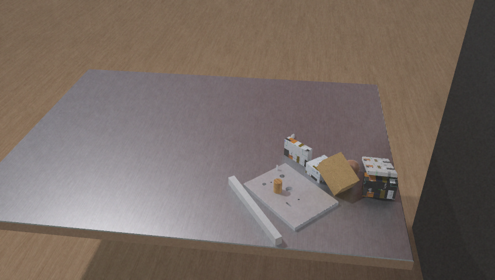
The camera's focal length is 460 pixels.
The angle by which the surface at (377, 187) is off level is 90°.
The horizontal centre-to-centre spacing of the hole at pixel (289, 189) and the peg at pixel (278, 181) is 0.030 meters.
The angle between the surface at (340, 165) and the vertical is 61°.
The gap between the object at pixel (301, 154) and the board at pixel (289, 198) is 0.033 meters.
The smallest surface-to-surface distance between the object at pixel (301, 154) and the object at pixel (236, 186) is 0.173 meters.
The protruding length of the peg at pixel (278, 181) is 0.031 meters.
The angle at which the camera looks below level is 35°.
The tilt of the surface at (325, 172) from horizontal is 90°.
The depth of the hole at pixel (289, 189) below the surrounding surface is 0.007 meters.
